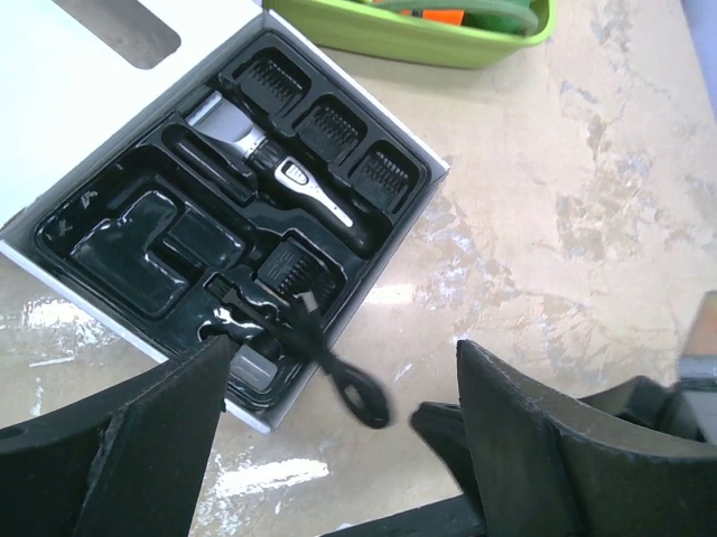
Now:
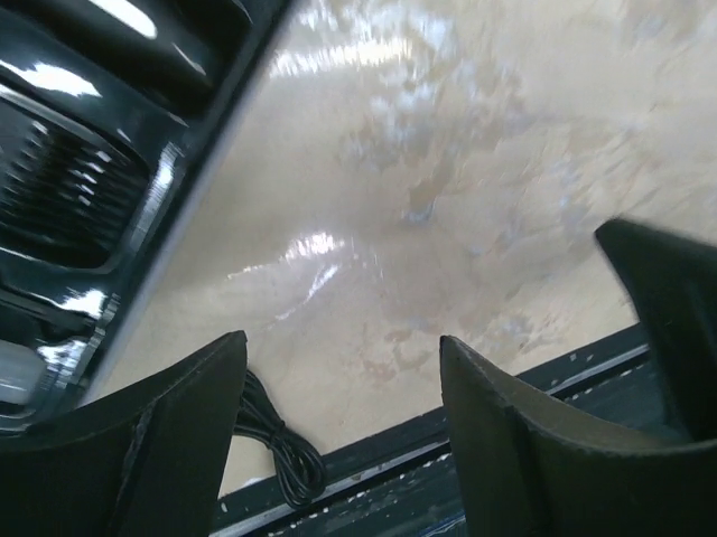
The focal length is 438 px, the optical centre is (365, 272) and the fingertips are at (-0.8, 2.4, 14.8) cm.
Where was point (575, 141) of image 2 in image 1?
[547, 307]
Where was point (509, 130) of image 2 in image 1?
[507, 296]
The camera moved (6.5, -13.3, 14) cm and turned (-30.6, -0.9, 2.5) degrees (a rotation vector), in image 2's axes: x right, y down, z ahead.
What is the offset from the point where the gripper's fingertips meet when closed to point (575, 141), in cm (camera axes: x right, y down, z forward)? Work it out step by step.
In image 1: (547, 307)
Lens distortion: small
Corrected for the turn = (547, 307) rotated by (30.6, 0.9, -2.5) degrees = (573, 48)
Shift in y = 48 - 141 = -93 px
Pixels from centre = 48 - 272 = -224 px
Depth = (focal length * move down - pixels from centre * move ahead) / shift = (438 * (-13.3) - (-224) * 14) / (-93) = (-5825.4 - (-3136)) / (-93) = -2689.4 / (-93) = 28.9 cm
Right of the camera: about 14.0 cm
Down from the camera: about -8.7 cm
Offset = (right, down, depth) - fingertips = (14.0, -8.7, 28.9) - (-0.8, 2.4, 14.8) = (14.8, -11.1, 14.1) cm
Between the fingers? no
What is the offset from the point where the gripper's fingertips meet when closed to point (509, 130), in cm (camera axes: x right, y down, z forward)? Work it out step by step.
In image 1: (507, 296)
Lens distortion: small
Corrected for the turn = (507, 296) rotated by (30.6, 0.9, -2.5) degrees = (529, 36)
Shift in y = 36 - 130 = -94 px
Pixels from centre = 36 - 272 = -236 px
Depth = (focal length * move down - pixels from centre * move ahead) / shift = (438 * (-13.3) - (-236) * 14) / (-94) = (-5825.4 - (-3304)) / (-94) = -2521.4 / (-94) = 26.8 cm
Right of the camera = (x - centre x) * depth / focal length = (509 - 365) * 26.8 / 438 = 8.8 cm
Down from the camera = (y - centre y) * depth / focal length = (130 - 272) * 26.8 / 438 = -8.7 cm
Offset = (right, down, depth) - fingertips = (8.8, -8.7, 26.8) - (-0.8, 2.4, 14.8) = (9.6, -11.1, 12.0) cm
Between the fingers? no
